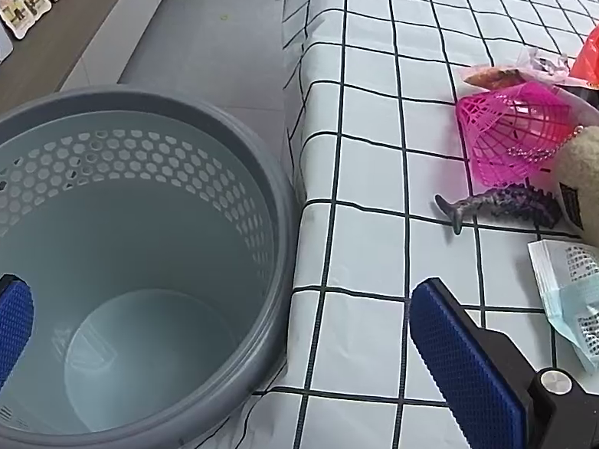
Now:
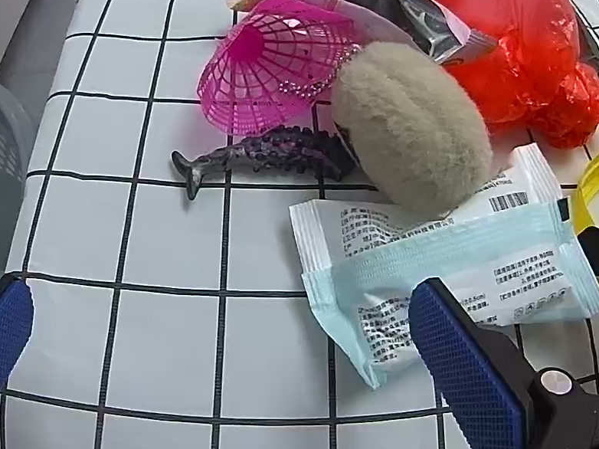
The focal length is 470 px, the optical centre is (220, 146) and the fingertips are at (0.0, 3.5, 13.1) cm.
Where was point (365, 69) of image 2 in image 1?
[592, 145]
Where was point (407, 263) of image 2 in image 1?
out of view
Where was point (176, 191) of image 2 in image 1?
[440, 228]
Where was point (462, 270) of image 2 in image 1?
out of view
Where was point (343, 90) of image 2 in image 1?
[576, 160]
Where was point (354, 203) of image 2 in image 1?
[572, 243]
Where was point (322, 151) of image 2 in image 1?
[543, 204]
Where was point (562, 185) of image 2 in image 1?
out of view
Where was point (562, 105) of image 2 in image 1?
out of view
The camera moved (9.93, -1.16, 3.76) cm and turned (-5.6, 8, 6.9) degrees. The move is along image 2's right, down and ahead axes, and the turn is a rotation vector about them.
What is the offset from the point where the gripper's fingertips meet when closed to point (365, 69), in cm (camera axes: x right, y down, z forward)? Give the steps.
Match in image 1: (592, 145)
Lens distortion: too large to triangulate
Depth ~ 15.5 cm
Right of the camera ~ 5.0 cm
Down from the camera ~ -2.7 cm
Offset = (right, down, depth) - fingertips = (5.0, -2.7, 15.5) - (0.0, 3.5, 13.1) = (5.0, -6.2, 2.4) cm
Would closing now pinch that exact spot? no
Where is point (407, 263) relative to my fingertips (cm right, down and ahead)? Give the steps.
Match in image 1: out of view, so can't triangulate
Depth ~ 13.8 cm
Right of the camera ~ 6.0 cm
Down from the camera ~ 3.7 cm
Offset = (right, down, depth) - fingertips = (6.0, 3.7, 13.8) - (0.0, 3.5, 13.1) = (6.0, 0.2, 0.7) cm
Would closing now pinch that exact spot? no
